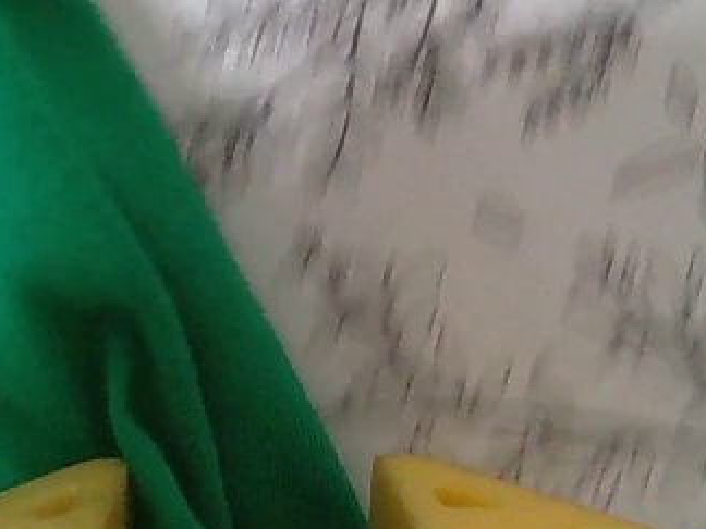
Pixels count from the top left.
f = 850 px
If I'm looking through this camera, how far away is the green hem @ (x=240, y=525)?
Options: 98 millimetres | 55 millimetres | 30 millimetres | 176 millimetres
98 millimetres
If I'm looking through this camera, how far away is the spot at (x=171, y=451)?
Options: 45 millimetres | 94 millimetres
94 millimetres
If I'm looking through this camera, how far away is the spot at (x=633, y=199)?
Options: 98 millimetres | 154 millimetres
98 millimetres
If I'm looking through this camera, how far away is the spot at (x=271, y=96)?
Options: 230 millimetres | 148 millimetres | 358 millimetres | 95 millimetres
95 millimetres
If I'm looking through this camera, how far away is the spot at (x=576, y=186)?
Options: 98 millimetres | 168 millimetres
98 millimetres
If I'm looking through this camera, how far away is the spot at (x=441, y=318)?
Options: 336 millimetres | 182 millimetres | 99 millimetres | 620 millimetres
99 millimetres
